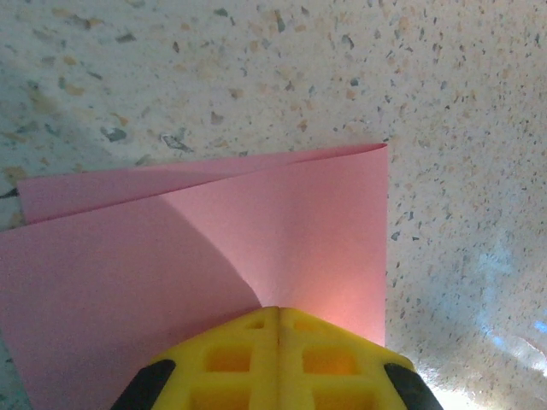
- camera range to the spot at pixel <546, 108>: 6 inches.
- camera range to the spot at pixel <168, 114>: 3 inches.
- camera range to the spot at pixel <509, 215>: 6 inches.
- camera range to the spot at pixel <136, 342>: 3 inches.
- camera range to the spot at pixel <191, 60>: 3 inches.
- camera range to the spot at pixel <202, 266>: 3 inches.
